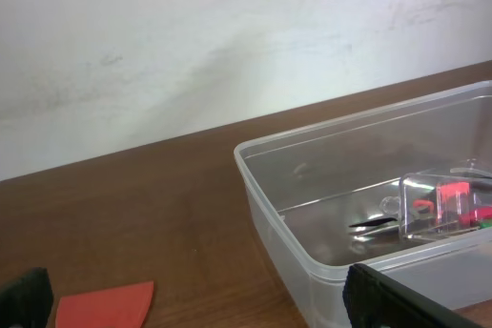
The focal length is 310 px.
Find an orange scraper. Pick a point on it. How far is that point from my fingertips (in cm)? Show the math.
Where the fingertips would meet: pixel (197, 282), depth ≈ 9.5 cm
Orange scraper: pixel (111, 309), depth ≈ 29.0 cm
Ahead = object depth - fingertip depth = 29.0 - 9.5 = 19.5 cm
Right of the fingertips ≈ -8.3 cm
Down from the fingertips ≈ 9.5 cm
Total distance = sqrt(ahead^2 + right^2 + down^2) = sqrt(19.5^2 + (-8.3)^2 + 9.5^2) = 23.2 cm
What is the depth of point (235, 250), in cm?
33.5
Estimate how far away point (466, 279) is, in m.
0.212
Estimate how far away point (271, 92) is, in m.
0.622
